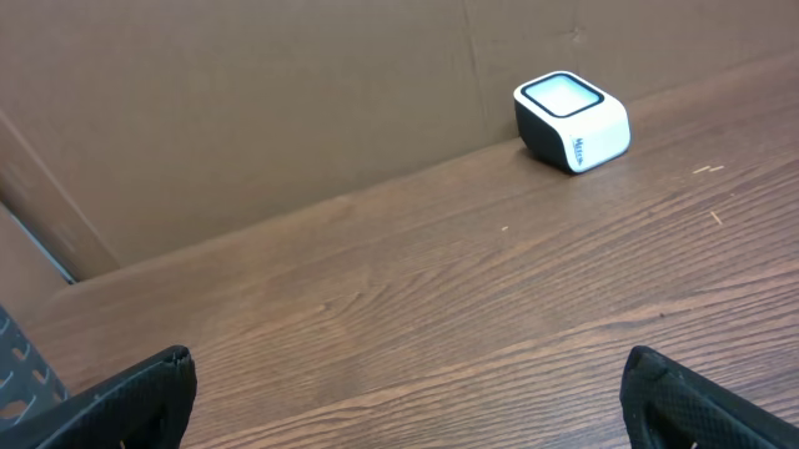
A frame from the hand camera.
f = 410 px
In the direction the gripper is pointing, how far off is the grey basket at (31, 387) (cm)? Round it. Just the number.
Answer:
12
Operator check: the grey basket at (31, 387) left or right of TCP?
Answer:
left
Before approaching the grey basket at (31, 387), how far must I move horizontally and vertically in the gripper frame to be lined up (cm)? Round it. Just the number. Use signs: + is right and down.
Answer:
[-24, 14]
